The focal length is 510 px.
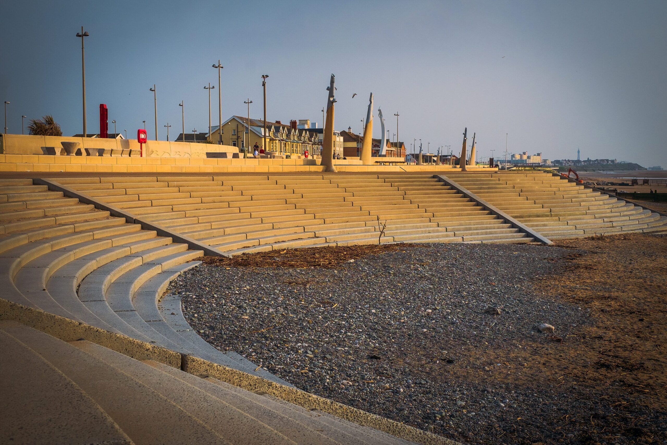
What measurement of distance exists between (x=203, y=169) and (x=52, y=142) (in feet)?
33.9

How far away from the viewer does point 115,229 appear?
1037cm

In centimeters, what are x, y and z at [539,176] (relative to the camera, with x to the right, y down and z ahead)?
(919, -204, 2256)

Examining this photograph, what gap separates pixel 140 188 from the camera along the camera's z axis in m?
13.5

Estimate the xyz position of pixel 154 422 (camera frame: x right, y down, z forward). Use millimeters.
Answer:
(-845, 947, 2398)

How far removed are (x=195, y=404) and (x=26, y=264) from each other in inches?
219

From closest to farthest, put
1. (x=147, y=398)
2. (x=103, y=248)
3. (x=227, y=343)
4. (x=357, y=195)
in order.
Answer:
(x=147, y=398) < (x=227, y=343) < (x=103, y=248) < (x=357, y=195)

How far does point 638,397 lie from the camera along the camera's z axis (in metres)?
4.98

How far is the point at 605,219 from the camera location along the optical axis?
19625 millimetres

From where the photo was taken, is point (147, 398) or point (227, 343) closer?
point (147, 398)

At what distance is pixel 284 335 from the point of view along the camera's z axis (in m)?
6.36

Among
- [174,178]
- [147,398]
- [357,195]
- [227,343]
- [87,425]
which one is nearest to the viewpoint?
[87,425]

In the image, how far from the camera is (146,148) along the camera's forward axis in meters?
29.4

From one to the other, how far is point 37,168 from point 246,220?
401 inches

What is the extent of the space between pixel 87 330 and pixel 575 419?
421 cm

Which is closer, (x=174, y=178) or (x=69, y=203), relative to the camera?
(x=69, y=203)

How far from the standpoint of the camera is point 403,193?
18.3 metres

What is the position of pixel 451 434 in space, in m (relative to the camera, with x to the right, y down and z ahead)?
(0.97, 1.74, 4.16)

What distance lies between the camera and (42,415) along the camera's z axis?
7.33 feet

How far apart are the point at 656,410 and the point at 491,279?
5.60 m

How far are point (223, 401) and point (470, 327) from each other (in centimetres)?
488

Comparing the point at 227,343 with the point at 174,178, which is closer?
the point at 227,343

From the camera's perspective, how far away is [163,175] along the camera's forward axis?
15367 mm
